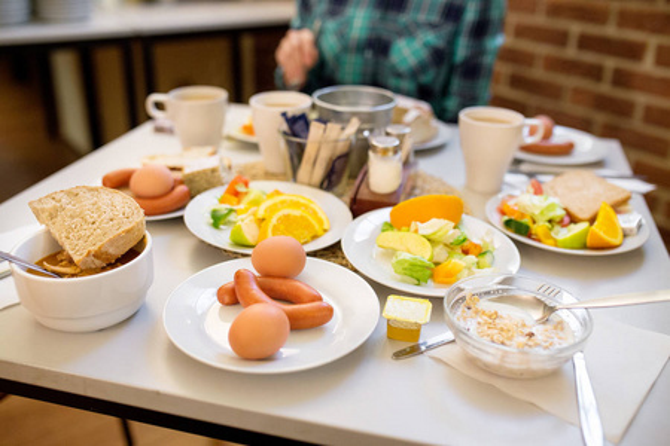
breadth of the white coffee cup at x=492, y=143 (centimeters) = 7.6
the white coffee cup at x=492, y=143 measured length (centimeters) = 11.1
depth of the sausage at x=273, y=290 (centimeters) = 84.3
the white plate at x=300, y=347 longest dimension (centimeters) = 19.6
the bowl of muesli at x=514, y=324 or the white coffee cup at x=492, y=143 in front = bowl of muesli
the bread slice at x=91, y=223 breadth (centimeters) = 10.9
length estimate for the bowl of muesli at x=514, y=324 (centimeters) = 13.0
